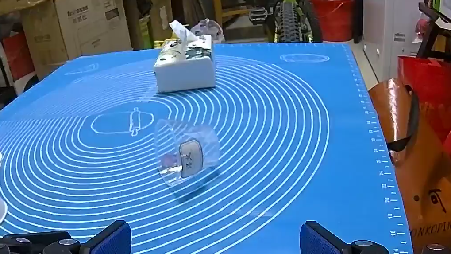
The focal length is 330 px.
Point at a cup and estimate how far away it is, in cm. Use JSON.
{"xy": [188, 149], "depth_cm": 28.8}
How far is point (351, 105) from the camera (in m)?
0.41
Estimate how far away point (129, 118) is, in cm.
44.9
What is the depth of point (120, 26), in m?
1.32
